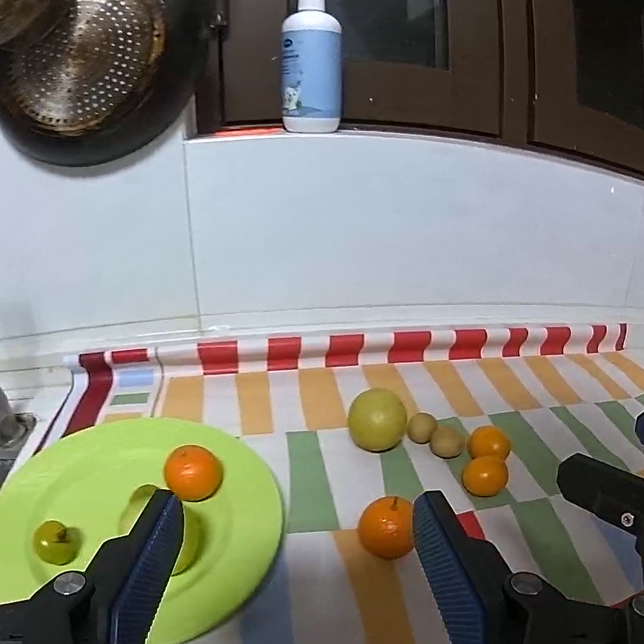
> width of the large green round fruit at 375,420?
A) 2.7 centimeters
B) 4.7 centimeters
B) 4.7 centimeters
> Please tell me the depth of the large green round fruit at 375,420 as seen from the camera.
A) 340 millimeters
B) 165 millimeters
A) 340 millimeters
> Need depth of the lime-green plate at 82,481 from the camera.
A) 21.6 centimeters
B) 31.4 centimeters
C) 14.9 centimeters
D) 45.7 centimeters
B) 31.4 centimeters
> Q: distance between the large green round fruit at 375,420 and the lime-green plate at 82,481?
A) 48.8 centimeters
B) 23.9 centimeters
B) 23.9 centimeters
